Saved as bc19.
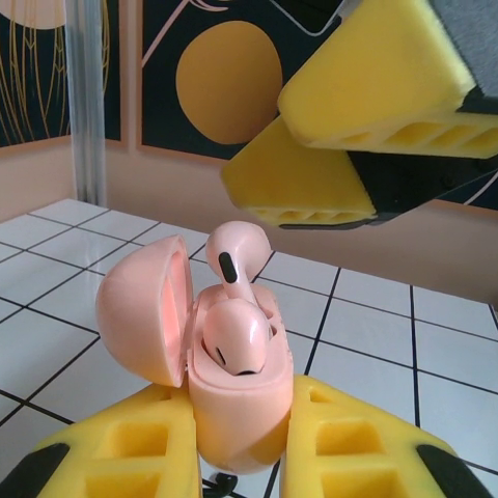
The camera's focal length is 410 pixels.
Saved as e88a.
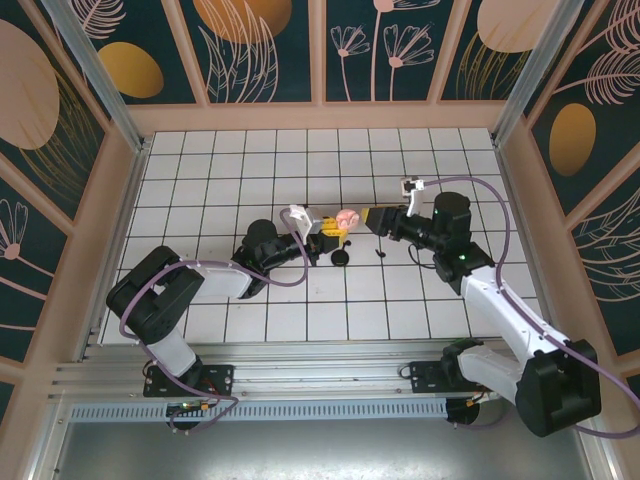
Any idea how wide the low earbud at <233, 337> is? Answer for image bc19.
approximately 1.3 cm
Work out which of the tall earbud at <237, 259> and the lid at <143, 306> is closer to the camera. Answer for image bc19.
the lid
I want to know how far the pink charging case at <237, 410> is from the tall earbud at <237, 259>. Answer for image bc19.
approximately 3.6 cm
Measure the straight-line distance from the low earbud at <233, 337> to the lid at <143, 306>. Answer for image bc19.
approximately 1.7 cm
